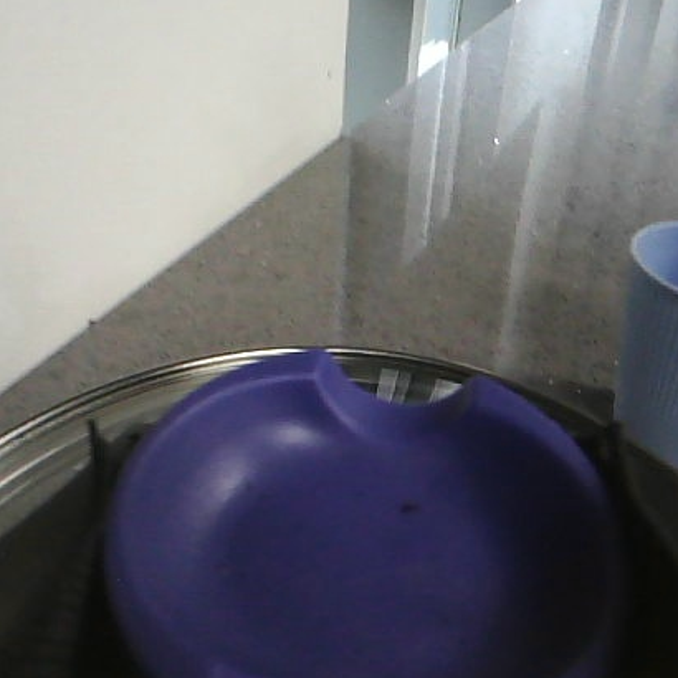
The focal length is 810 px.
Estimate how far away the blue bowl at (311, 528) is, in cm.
8.9
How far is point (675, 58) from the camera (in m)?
1.11
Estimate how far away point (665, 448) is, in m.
0.42
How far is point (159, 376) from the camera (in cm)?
20.8
